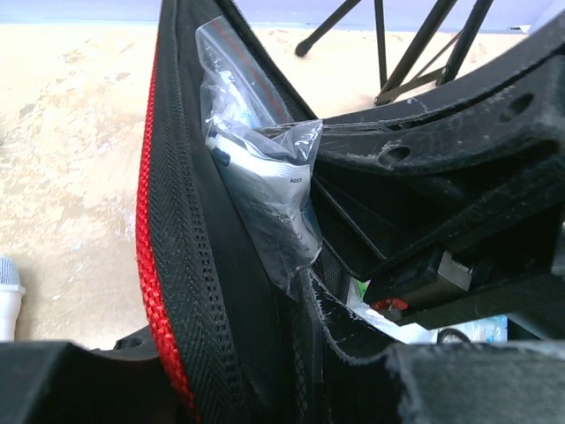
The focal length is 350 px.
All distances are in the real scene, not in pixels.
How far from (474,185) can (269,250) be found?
0.07 m

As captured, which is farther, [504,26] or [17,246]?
[504,26]

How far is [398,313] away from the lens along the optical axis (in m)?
0.12

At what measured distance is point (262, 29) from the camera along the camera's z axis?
21.26 inches

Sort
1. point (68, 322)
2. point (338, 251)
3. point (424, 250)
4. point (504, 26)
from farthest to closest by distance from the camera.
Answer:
point (504, 26)
point (68, 322)
point (338, 251)
point (424, 250)

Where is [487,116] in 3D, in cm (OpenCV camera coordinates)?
(4.7, -2.3, 8.0)

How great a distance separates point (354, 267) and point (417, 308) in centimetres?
3.1

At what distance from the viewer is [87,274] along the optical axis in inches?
12.84

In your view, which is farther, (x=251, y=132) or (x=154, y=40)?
(x=154, y=40)

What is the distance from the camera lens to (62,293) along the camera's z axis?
0.31 m

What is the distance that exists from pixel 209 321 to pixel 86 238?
1.074 feet

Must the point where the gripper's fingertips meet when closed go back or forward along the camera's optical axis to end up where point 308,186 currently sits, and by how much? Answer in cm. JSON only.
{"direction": "back", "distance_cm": 2.7}

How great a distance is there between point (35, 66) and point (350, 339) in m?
0.51

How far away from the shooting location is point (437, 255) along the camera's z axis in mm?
101

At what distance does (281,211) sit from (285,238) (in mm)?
11

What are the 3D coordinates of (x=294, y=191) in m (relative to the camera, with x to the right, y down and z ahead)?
(0.002, -0.008, 0.117)

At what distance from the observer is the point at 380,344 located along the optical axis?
0.07 metres

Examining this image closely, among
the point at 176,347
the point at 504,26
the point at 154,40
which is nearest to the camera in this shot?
the point at 176,347

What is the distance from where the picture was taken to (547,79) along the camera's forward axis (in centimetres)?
6.9

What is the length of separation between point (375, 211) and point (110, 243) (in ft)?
1.00

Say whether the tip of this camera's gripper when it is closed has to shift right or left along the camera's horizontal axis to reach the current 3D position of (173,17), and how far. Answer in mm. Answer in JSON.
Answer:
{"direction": "left", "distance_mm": 35}

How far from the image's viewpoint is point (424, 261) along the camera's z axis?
104mm

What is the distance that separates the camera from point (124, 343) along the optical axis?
0.236 feet

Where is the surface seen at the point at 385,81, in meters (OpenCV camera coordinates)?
(0.139, -0.189, 0.488)

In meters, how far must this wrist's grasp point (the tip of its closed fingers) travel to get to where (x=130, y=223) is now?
0.26

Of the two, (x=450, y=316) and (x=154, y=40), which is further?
(x=154, y=40)

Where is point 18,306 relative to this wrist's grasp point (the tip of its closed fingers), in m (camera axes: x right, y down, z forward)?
(-0.216, 0.051, 0.134)
